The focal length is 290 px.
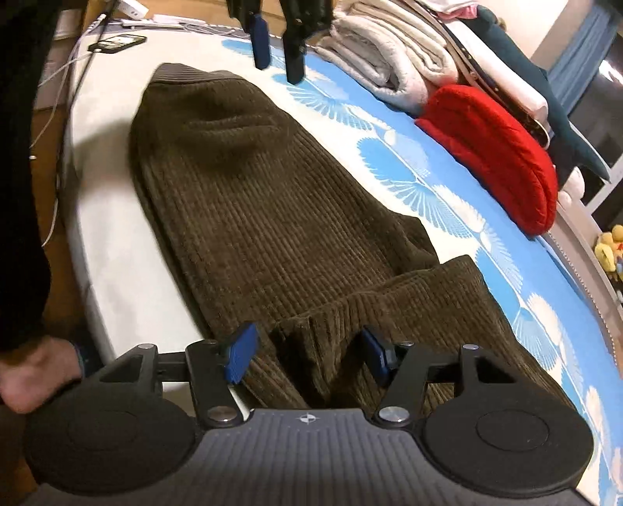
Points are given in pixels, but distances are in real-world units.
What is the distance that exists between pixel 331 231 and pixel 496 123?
30.63 inches

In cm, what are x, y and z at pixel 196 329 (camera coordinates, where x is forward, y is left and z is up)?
(19.7, 8.3, -4.9)

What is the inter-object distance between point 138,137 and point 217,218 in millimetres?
150

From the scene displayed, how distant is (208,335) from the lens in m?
0.20

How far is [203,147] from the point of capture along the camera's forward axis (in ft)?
0.87

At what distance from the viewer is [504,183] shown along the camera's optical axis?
0.75 metres

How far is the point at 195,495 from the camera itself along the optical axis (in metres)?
0.03

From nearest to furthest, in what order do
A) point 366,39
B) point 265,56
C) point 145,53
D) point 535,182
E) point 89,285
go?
point 89,285 → point 265,56 → point 145,53 → point 535,182 → point 366,39

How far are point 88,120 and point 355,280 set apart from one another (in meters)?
0.39

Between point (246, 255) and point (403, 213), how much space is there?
0.941 feet

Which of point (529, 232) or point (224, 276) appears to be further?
point (529, 232)

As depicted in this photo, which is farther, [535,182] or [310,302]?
[535,182]

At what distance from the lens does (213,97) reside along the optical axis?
10.97 inches

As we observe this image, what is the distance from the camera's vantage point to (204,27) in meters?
0.69

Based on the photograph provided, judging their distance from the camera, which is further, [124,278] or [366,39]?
[366,39]

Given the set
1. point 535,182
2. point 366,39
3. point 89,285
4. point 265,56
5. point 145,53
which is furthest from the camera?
point 366,39

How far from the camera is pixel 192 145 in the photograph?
262 millimetres

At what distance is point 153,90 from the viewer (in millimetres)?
254

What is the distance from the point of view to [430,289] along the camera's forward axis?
0.25 metres

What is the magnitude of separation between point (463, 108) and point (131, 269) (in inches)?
37.76

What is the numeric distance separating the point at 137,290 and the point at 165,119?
0.19m

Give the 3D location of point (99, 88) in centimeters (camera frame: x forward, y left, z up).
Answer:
(31.2, 33.6, 27.8)

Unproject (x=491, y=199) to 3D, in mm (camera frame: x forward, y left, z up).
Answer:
(778, -576, 199)
